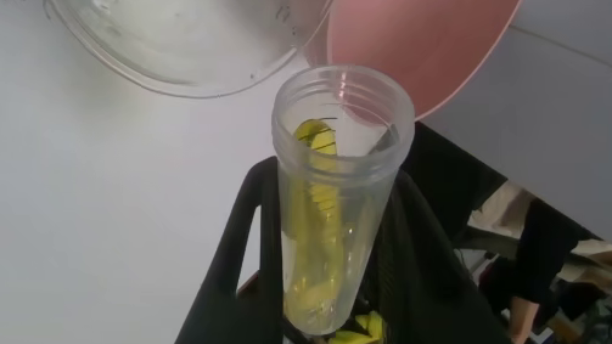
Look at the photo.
**Question:** Quick one: depth of point (118,263) in cm? Number only.
**Answer:** 26.9

**Question:** Which is further into the scene, point (426,170) or point (573,101)?
**Answer:** point (426,170)

**Question:** Tell me how far into the scene point (9,135) sits, measured from the camera. (in cm) Number only.
**Answer:** 18.1

**Question:** How far does the camera sit from point (110,225) in cm? Number only.
**Answer:** 24.7

**Question:** Looking at this photo, what's the depth of point (90,129) in cm? Number only.
**Answer:** 20.4

